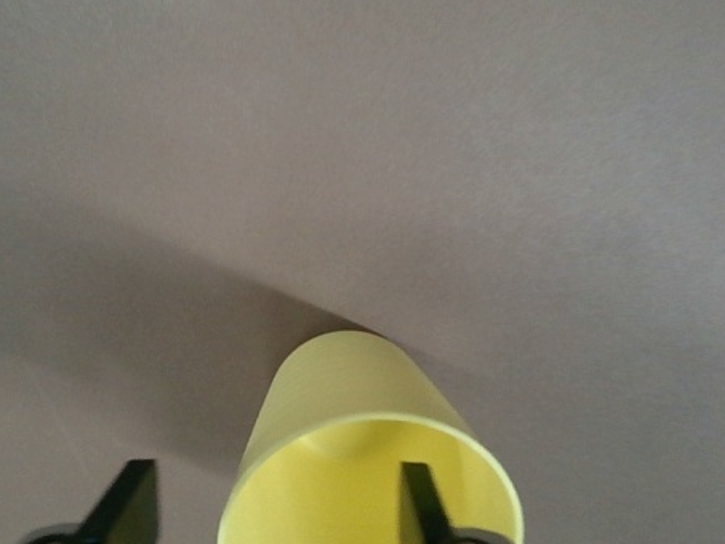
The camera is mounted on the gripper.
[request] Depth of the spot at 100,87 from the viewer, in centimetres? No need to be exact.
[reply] I'd say 19 cm.
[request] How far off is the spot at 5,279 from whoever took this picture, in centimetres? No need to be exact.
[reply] Maybe 21 cm.
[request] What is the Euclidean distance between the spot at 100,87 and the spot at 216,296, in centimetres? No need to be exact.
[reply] That's roughly 8 cm.
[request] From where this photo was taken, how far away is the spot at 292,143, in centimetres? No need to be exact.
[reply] 21 cm from the camera.
